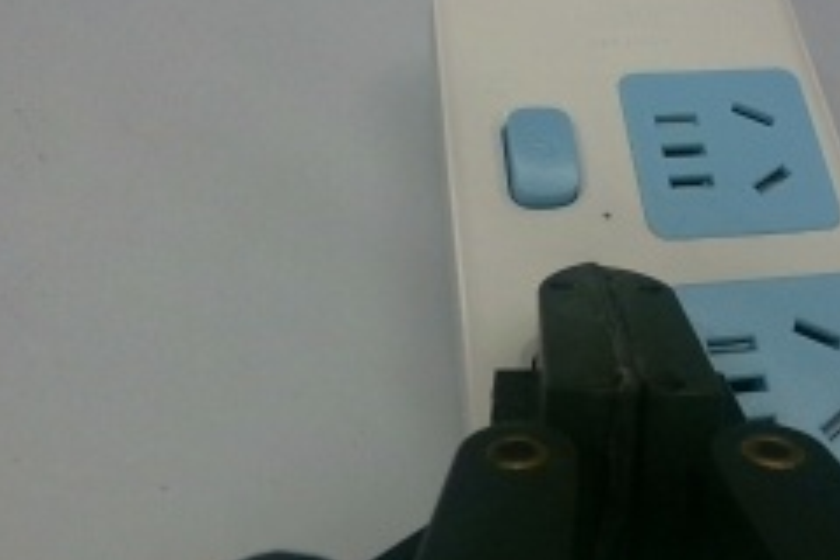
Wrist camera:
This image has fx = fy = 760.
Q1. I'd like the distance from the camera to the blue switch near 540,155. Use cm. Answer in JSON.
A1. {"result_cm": 12}

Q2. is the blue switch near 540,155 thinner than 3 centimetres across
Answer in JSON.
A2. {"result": true}

